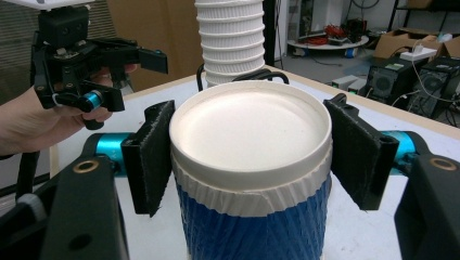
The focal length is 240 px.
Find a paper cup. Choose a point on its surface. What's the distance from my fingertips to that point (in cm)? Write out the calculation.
Where the fingertips would meet: pixel (248, 143), depth ~ 11.2 cm
Paper cup: pixel (251, 140), depth ~ 8.3 cm
Forward = object depth - fingertip depth = 8.3 - 11.2 = -2.9 cm
Right of the fingertips ~ -0.1 cm
Down from the fingertips ~ -0.3 cm
Distance = sqrt(forward**2 + right**2 + down**2) = sqrt((-2.9)**2 + (-0.1)**2 + (-0.3)**2) = 2.9 cm
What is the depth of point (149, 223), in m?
0.27
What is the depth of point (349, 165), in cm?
8.5
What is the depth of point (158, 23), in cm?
171.7
